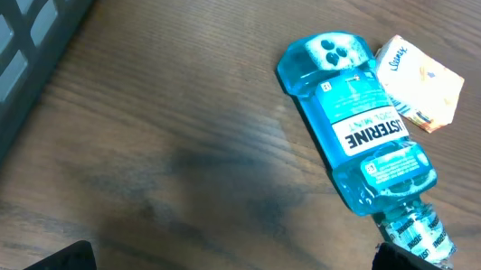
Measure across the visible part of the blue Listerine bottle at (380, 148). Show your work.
True size ≈ 5.8 cm
Opposite edges: (331, 175), (408, 134)
Apparent size = √((408 - 331)² + (175 - 134)²) = 87 px
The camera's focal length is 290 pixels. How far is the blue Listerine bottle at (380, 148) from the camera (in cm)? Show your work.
Distance = focal length × true size / apparent size = 290 × 5.8 / 87 = 19.3 cm
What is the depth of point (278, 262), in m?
0.190
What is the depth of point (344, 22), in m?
0.282
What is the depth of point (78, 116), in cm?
19.4
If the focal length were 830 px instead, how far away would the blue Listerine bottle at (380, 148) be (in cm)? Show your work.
Distance = focal length × true size / apparent size = 830 × 5.8 / 87 = 55.3 cm
